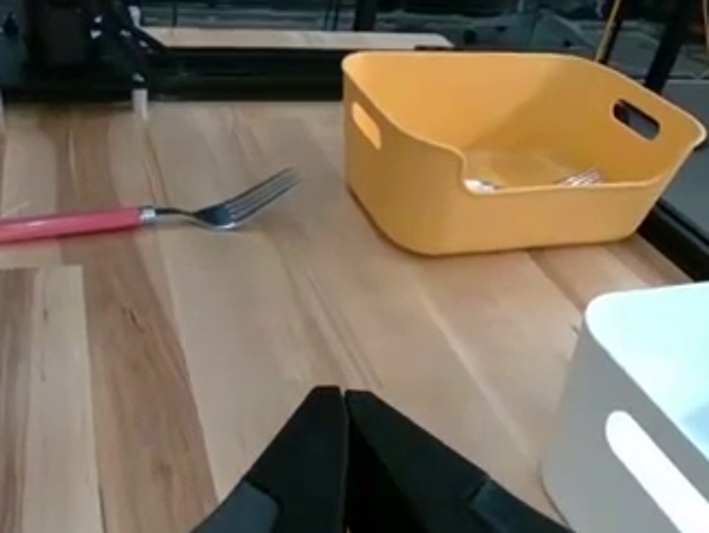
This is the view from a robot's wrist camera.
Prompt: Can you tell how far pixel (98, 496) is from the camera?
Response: 26 cm

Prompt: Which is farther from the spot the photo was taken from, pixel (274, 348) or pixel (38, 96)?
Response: pixel (38, 96)

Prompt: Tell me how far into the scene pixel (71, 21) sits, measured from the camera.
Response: 52 cm

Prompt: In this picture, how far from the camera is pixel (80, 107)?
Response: 54 cm

